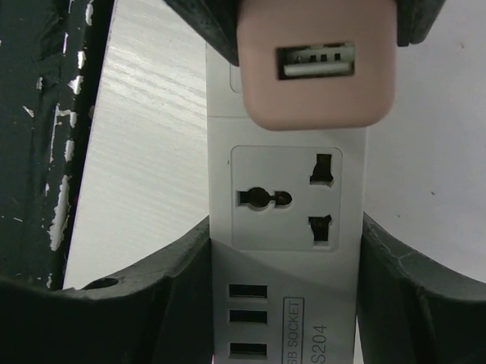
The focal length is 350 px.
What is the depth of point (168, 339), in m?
0.070
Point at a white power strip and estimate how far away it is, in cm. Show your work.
Pixel: (285, 175)
Opposite edges: (210, 208), (363, 205)
Size in pixels = √((363 - 210)² + (208 - 205)²) = 153 px
Actual size ≈ 4.7 cm
Distance from the camera = focal length × actual size / size in pixels = 350 × 4.7 / 153 = 10.8 cm
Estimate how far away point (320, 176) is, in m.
0.106
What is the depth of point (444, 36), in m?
0.155
